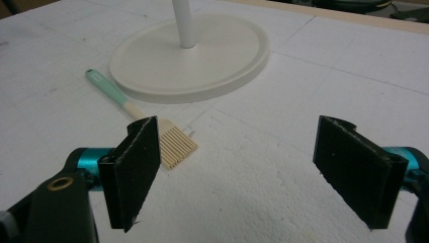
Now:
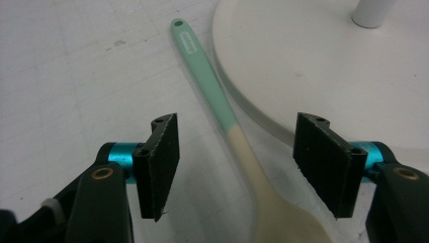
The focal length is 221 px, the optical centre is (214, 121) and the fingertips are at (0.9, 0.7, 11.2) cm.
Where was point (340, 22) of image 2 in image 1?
[175, 48]
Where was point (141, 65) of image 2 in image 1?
[70, 96]
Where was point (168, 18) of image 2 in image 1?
[82, 71]
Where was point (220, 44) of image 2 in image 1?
[115, 72]
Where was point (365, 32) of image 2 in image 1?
[188, 50]
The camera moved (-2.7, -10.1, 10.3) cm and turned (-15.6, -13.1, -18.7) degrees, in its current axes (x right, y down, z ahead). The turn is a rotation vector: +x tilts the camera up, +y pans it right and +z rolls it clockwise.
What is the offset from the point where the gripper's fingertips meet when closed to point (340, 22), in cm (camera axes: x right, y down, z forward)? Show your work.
Match in image 1: (175, 48)
Lens distortion: small
Corrected for the turn = (175, 48) rotated by (15.6, 13.1, 18.7) degrees = (263, -28)
Parallax in x = 263 - 340 = -77 px
Pixels from centre = 263 - 214 = 49 px
Depth = (focal length * move right - pixels from centre * move ahead) / parallax = (221 * (-2.7) - 49 * 10.3) / (-77) = (-596.7 - 504.7) / (-77) = -1101.4 / (-77) = 14.3 cm
Right of the camera ~ 8.3 cm
Down from the camera ~ -6.5 cm
Offset = (right, down, depth) - fingertips = (8.3, -6.5, 14.3) - (0.9, 0.7, 11.2) = (7.4, -7.2, 3.1) cm
If I closed now, would that point be between the fingertips? no
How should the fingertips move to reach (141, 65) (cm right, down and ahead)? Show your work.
Match in image 1: (70, 96)
Lens distortion: small
Corrected for the turn = (70, 96) rotated by (15.6, 13.1, 18.7) degrees = (148, 1)
Parallax in y = 1 - 65 = -64 px
Pixels from centre = 1 - 121 = -120 px
Depth = (focal length * move down - pixels from centre * move ahead) / parallax = (221 * (-10.1) - (-120) * 10.3) / (-64) = (-2232.1 - (-1236)) / (-64) = -996.1 / (-64) = 15.6 cm
Right of the camera = (x - centre x) * depth / focal length = (141 - 214) * 15.6 / 221 = -5.2 cm
Down from the camera = (y - centre y) * depth / focal length = (65 - 121) * 15.6 / 221 = -4.0 cm
Offset = (right, down, depth) - fingertips = (-5.2, -4.0, 15.6) - (0.9, 0.7, 11.2) = (-6.1, -4.7, 4.4) cm
If I closed now, would that point be between the fingertips? no
